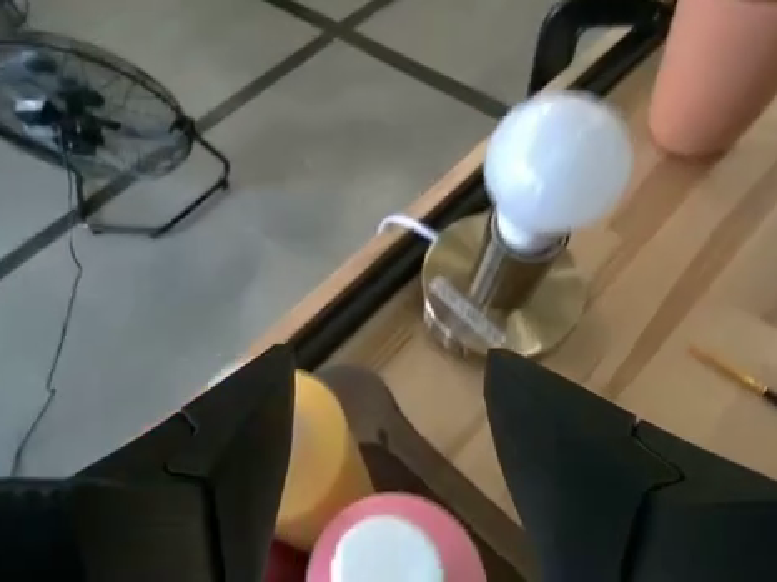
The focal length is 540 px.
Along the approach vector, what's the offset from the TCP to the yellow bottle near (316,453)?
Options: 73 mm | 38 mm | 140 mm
38 mm
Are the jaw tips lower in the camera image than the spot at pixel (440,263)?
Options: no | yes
yes
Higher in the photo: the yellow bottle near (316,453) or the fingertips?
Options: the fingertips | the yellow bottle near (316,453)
the fingertips
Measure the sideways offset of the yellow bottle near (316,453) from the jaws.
19 mm left.
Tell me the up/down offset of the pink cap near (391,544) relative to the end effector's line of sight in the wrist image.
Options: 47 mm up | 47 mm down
47 mm down
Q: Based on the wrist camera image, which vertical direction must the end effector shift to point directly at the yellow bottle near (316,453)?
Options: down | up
down
